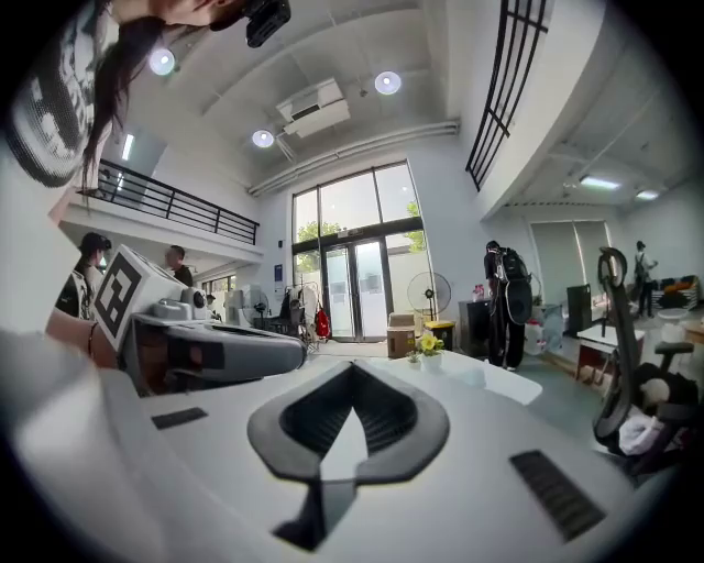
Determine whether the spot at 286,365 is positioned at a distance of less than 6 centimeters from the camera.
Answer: Nope.
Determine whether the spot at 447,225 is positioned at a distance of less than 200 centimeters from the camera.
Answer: Nope.
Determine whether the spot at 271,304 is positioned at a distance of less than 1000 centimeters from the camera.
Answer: Yep.
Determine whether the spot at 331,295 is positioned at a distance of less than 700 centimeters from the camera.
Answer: Yep.
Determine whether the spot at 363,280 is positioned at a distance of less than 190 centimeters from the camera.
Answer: Nope.
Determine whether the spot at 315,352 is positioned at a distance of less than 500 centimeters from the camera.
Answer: Yep.
